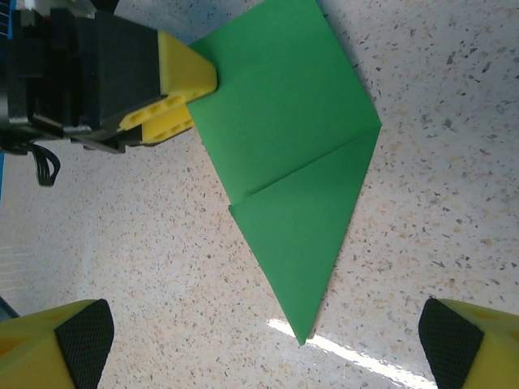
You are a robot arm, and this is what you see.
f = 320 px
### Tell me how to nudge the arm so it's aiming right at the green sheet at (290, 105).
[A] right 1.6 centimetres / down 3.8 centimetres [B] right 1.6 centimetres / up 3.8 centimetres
[B] right 1.6 centimetres / up 3.8 centimetres

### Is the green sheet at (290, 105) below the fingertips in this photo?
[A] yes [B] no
[B] no

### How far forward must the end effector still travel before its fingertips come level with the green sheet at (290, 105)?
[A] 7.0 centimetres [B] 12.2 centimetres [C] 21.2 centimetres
[B] 12.2 centimetres

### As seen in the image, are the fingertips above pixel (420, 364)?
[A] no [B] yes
[B] yes

